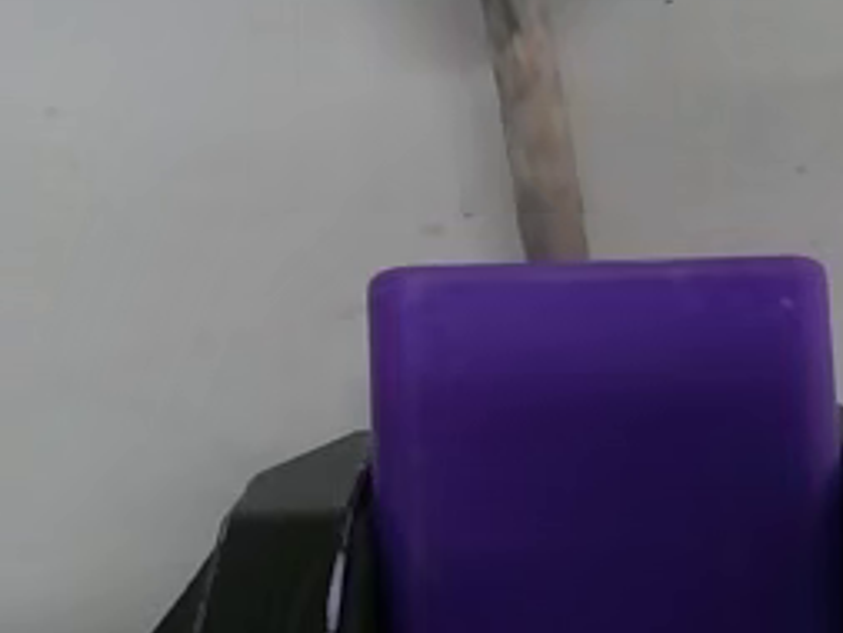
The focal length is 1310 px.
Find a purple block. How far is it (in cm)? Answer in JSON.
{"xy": [604, 488], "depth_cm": 7.9}
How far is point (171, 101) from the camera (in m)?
0.111
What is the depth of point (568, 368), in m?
0.080
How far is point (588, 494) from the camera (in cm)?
7.9
